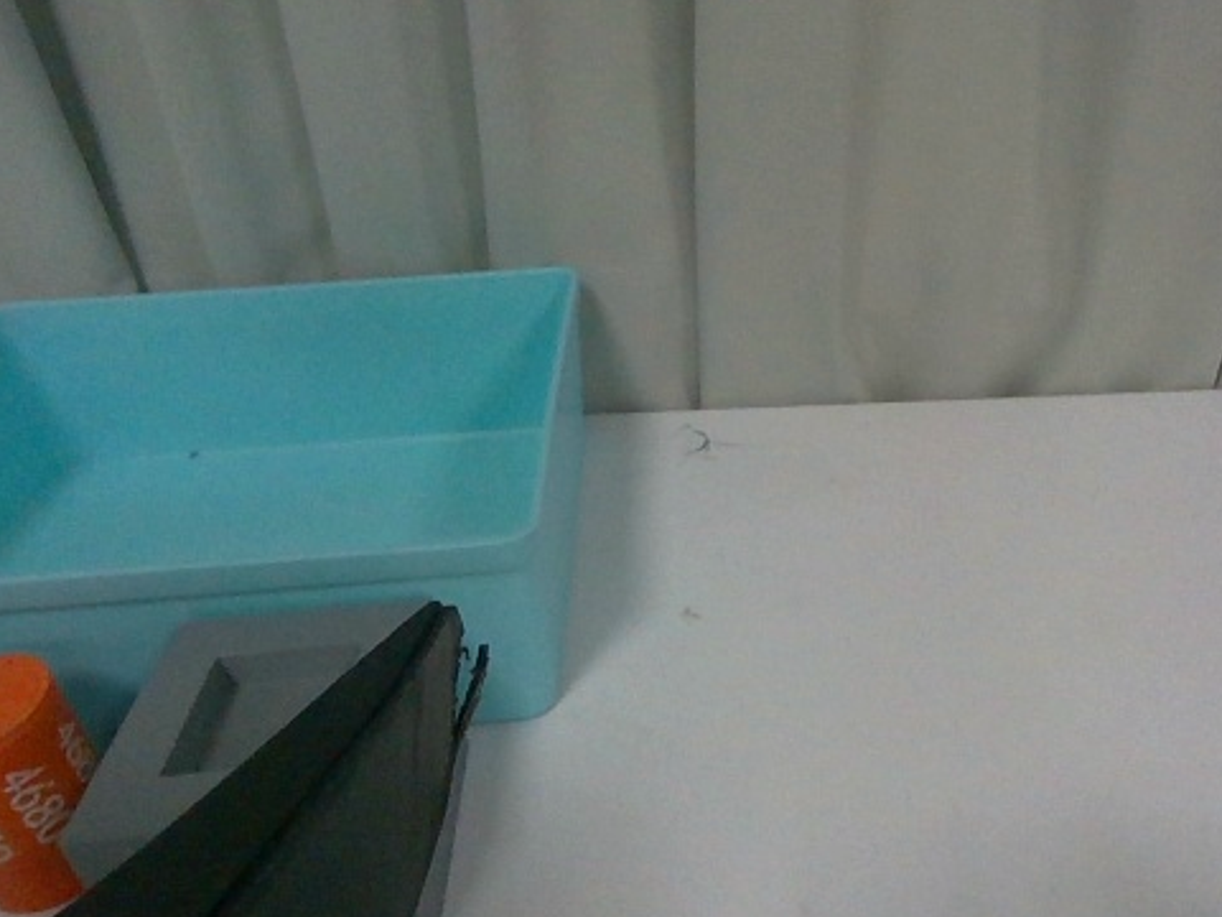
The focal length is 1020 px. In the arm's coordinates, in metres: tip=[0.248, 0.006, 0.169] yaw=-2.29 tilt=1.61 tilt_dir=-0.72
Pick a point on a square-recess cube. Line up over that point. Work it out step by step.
Square-recess cube: pixel (240, 699)
Going straight down, the gripper lands: below the image
Error right in the image ≈ -0.190 m
Error up in the image ≈ 0.179 m
Image right, in the arm's axes = (cos(yaw), sin(yaw)) = (cos(-2.29), sin(-2.29)) = (-0.659, -0.752)
Image up, in the arm's axes = (-sin(yaw), cos(yaw)) = (0.752, -0.659)
Move = error right * image right + error up * image up = -0.190 * (-0.659, -0.752) + 0.179 * (0.752, -0.659) = (0.260, 0.025) m
Target = tip + move = (0.248, 0.006) + (0.260, 0.025) = (0.508, 0.031) m
Distance to move = sqrt(0.260^2 + 0.025^2) = 0.261 m
Lined up before moving (within 0.02 m)? 0.261 >= 0.02, so no
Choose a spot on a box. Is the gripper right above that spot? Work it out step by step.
Box: pixel (240, 576)
Going straight down, the gripper lands: below the image
Error right in the image ≈ -0.193 m
Error up in the image ≈ 0.206 m
Image right, in the arm's axes = (cos(yaw), sin(yaw)) = (cos(-2.29), sin(-2.29)) = (-0.659, -0.752)
Image up, in the arm's axes = (-sin(yaw), cos(yaw)) = (0.752, -0.659)
Move = error right * image right + error up * image up = -0.193 * (-0.659, -0.752) + 0.206 * (0.752, -0.659) = (0.282, 0.009) m
Target = tip + move = (0.248, 0.006) + (0.282, 0.009) = (0.530, 0.015) m
Distance to move = sqrt(0.282^2 + 0.009^2) = 0.282 m
Lined up (within 0.02 m)? 0.282 >= 0.02, so no
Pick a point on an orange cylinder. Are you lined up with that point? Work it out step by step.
Orange cylinder: pixel (14, 775)
Going straight down, the gripper lands: below the image
Error right in the image ≈ -0.251 m
Error up in the image ≈ 0.150 m
Image right, in the arm's axes = (cos(yaw), sin(yaw)) = (cos(-2.29), sin(-2.29)) = (-0.659, -0.752)
Image up, in the arm's axes = (-sin(yaw), cos(yaw)) = (0.752, -0.659)
Move = error right * image right + error up * image up = -0.251 * (-0.659, -0.752) + 0.150 * (0.752, -0.659) = (0.278, 0.090) m
Target = tip + move = (0.248, 0.006) + (0.278, 0.090) = (0.526, 0.096) m
Distance to move = sqrt(0.278^2 + 0.090^2) = 0.292 m
Lined up (within 0.02 m)? 0.292 >= 0.02, so no
